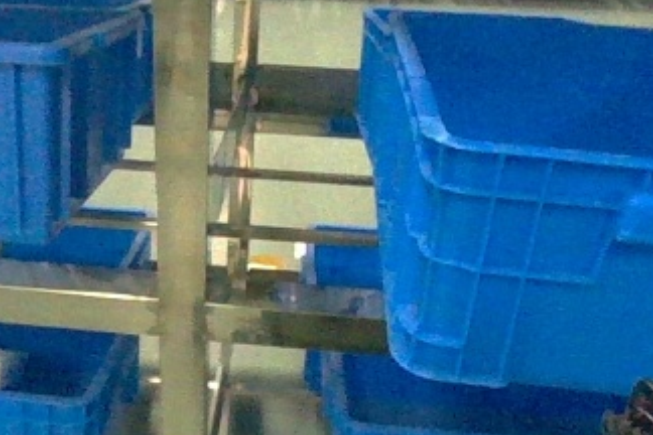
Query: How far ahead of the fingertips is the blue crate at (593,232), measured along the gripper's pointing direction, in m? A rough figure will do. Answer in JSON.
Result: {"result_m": 0.31}
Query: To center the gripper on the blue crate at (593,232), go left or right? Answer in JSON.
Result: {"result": "right"}
